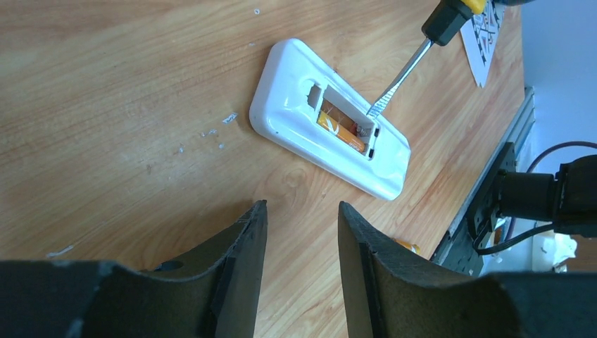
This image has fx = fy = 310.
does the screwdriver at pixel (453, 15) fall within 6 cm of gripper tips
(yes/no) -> No.
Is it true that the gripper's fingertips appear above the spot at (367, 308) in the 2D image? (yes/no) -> Yes.
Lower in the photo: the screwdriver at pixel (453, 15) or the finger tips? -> The finger tips.
